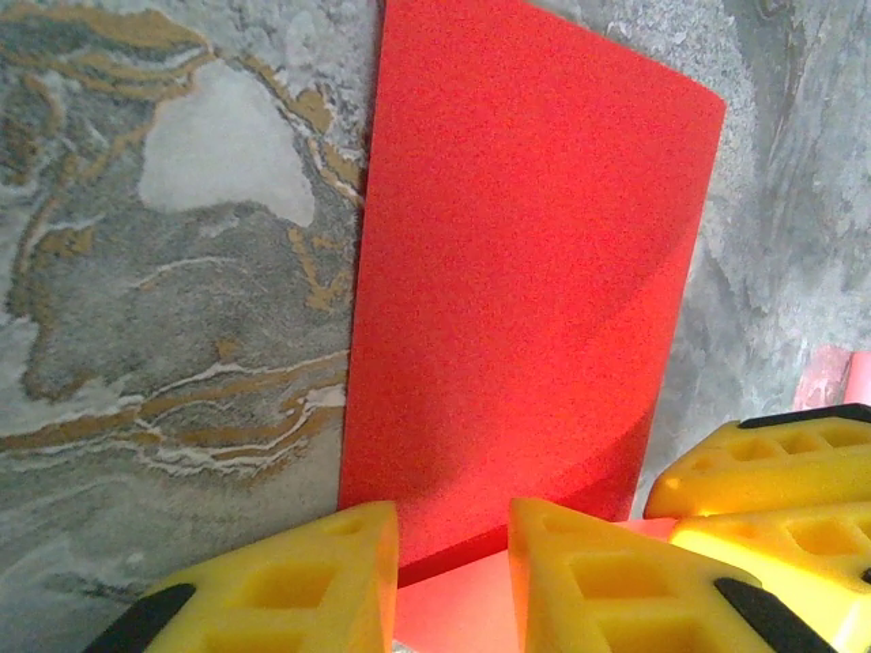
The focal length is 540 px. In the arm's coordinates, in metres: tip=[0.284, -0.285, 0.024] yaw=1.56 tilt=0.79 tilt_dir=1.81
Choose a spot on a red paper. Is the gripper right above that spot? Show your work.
Red paper: pixel (542, 157)
Going straight down, the gripper lands at: (416, 506)
Offset right in the picture ≈ 0.030 m
Offset up in the picture ≈ 0.062 m
Picture right, in the arm's axes = (cos(yaw), sin(yaw)) = (cos(1.56), sin(1.56)) = (0.011, 1.000)
Picture up, in the arm's axes = (-sin(yaw), cos(yaw)) = (-1.000, 0.011)
Move = offset right × picture right + offset up × picture up = 0.030 × (0.011, 1.000) + 0.062 × (-1.000, 0.011) = (-0.062, 0.031) m
Target = tip + move = (0.284, -0.285) + (-0.062, 0.031) = (0.222, -0.254) m
Distance to move = √((-0.062)² + 0.031²) = 0.069 m
Lined up (within 0.02 m)? 0.069 ≥ 0.02, so no
